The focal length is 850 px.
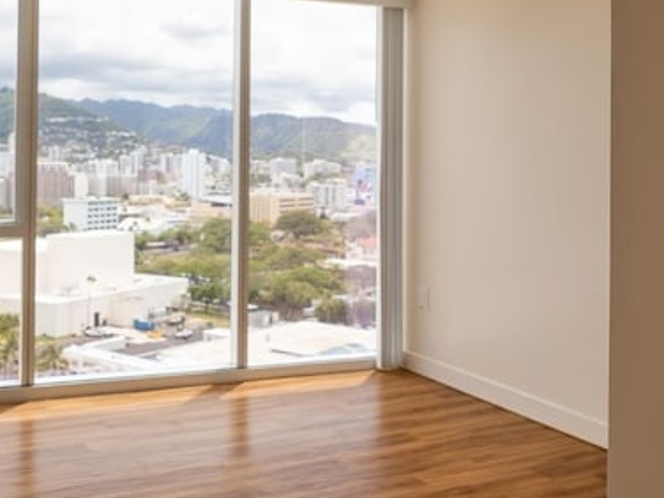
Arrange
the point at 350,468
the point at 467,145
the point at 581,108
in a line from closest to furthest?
the point at 350,468 < the point at 581,108 < the point at 467,145

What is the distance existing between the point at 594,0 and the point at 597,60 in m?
0.28

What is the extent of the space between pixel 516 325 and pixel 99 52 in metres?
2.76

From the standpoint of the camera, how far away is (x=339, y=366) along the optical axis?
546cm

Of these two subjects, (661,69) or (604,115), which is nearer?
(661,69)

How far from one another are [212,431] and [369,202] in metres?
2.10

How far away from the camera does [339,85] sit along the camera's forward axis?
5.48m

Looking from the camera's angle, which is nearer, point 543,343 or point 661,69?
point 661,69

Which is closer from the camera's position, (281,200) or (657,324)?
(657,324)

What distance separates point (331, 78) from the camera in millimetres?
5447

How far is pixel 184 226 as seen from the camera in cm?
502

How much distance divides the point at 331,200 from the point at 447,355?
1.22 meters

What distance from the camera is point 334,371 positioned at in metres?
5.44

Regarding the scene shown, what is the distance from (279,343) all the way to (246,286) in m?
0.46

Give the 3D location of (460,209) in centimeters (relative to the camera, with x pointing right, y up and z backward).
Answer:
(75, 23, -513)

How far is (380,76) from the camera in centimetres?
549

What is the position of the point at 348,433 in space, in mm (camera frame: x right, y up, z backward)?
(77, -882, -4098)

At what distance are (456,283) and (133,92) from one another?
2207mm

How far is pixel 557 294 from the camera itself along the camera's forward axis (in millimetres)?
4415

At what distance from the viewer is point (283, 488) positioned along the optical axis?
10.9 feet

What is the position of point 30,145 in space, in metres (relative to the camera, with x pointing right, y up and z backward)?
(-1.63, 0.56, -4.50)

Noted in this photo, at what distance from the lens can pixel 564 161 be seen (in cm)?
434

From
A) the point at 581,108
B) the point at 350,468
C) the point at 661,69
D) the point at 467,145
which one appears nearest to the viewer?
the point at 661,69
